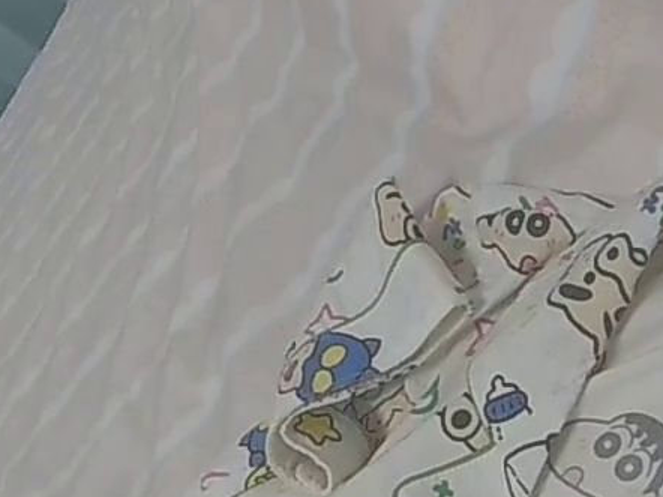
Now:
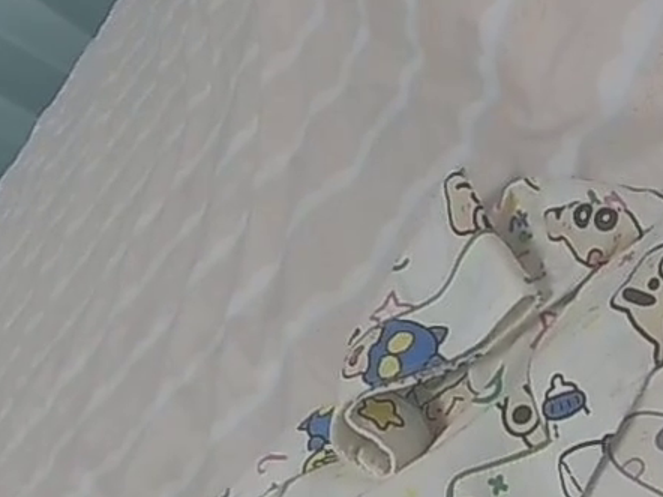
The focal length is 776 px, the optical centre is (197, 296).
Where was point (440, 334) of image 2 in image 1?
[373, 346]
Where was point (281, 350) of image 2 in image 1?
[222, 365]
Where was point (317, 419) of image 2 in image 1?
[256, 435]
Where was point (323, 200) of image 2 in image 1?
[261, 211]
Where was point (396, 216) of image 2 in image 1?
[333, 227]
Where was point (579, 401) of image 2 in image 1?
[521, 402]
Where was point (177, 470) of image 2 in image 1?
[125, 488]
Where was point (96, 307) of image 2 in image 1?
[44, 323]
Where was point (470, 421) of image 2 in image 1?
[409, 431]
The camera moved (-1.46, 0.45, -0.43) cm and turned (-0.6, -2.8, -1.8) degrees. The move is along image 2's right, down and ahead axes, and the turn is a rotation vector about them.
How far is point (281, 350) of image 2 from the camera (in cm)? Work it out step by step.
Same point in image 1: (222, 365)
Lens distortion: small
With the camera's turn undone = (222, 365) rotated by (0.6, 2.8, 1.8) degrees = (258, 358)
Disparity in x = 258 - 281 = -23 px
Pixels from centre = 258 - 197 = 61 px
Depth = (focal length · move right - pixels from centre · move ahead) / disparity = (776 · (-1.46) - 61 · (-0.43)) / (-23) = (-1132.96 - (-26.23)) / (-23) = -1106.73 / (-23) = 48.1 cm
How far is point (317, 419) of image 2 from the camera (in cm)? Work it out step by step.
Same point in image 1: (256, 435)
Lens distortion: small
With the camera's turn undone = (256, 435) rotated by (0.6, 2.8, 1.8) degrees = (290, 430)
Disparity in x = 290 - 317 = -27 px
Pixels from centre = 290 - 197 = 93 px
Depth = (focal length · move right - pixels from centre · move ahead) / disparity = (776 · (-1.46) - 93 · (-0.43)) / (-27) = (-1132.96 - (-39.99)) / (-27) = -1092.97 / (-27) = 40.5 cm
